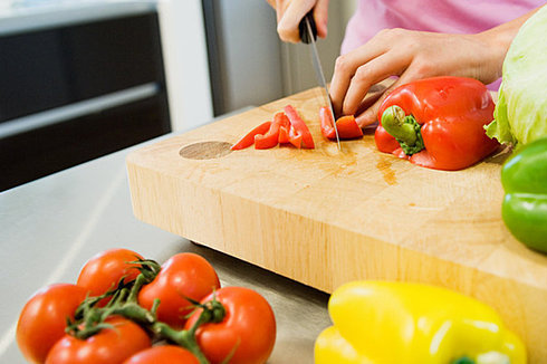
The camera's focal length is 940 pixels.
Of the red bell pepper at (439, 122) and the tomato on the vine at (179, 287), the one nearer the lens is the tomato on the vine.
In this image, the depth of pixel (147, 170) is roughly 803 mm.
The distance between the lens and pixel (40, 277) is 769 mm.
